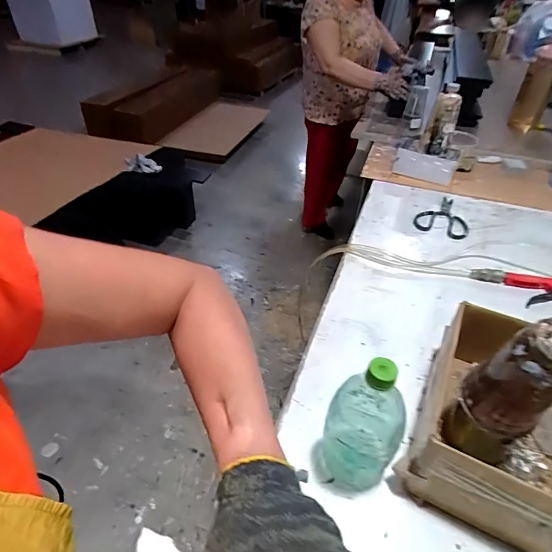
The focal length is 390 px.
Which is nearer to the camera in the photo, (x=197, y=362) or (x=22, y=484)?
(x=22, y=484)

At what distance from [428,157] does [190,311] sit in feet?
3.343

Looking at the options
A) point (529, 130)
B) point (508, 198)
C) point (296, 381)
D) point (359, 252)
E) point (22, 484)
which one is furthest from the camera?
point (529, 130)

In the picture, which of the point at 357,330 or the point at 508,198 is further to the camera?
the point at 508,198

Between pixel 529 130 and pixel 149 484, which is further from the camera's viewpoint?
pixel 529 130

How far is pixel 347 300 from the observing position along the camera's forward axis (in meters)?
0.763

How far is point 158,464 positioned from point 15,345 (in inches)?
50.49

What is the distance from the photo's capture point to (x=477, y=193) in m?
1.170

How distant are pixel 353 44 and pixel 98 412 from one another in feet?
6.865

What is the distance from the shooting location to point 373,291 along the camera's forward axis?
0.792 m

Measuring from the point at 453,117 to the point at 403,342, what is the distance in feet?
2.287

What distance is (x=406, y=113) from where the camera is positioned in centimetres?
155.0

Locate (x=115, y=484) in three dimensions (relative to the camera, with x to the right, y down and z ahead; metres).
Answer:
(-0.536, 0.697, 1.290)

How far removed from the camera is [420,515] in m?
0.475

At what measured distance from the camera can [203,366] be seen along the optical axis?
323 mm

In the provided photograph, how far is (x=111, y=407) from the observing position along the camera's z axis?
1519 mm

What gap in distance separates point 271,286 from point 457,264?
131.1cm

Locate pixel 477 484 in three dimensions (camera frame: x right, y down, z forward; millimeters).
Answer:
(217, 224, 416)

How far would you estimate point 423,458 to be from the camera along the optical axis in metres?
0.439

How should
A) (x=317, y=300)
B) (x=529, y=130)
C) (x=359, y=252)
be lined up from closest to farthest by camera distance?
(x=359, y=252)
(x=529, y=130)
(x=317, y=300)

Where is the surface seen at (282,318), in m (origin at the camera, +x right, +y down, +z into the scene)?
(0.033, 0.213, 1.951)

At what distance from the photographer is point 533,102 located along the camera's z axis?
4.698ft

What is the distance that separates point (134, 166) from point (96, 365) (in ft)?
4.368
